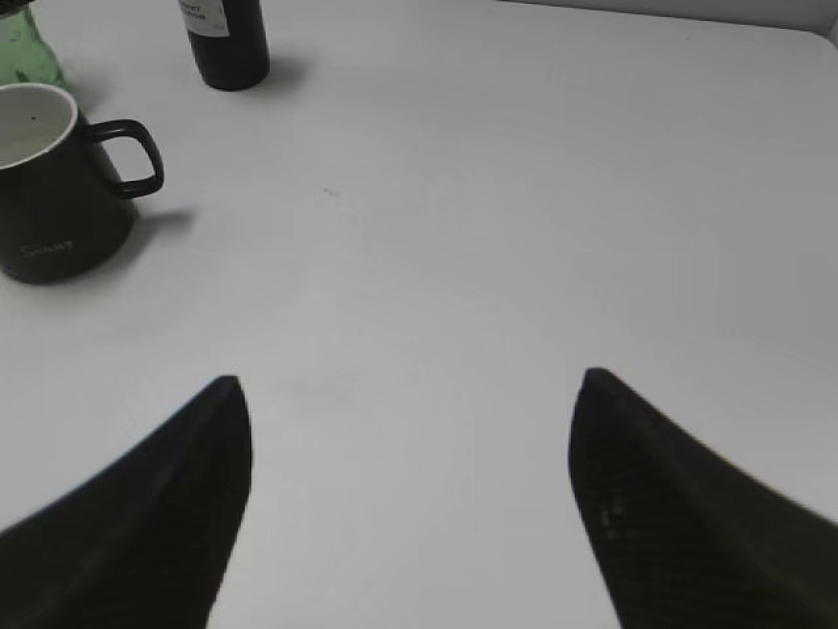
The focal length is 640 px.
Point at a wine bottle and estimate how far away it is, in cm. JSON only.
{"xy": [225, 29], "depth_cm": 48.3}
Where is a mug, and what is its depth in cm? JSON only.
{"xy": [68, 215], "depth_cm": 36.6}
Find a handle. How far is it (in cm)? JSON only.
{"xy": [102, 131], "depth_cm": 37.5}
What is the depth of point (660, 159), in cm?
47.7
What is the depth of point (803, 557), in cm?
6.6
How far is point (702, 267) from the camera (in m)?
0.411
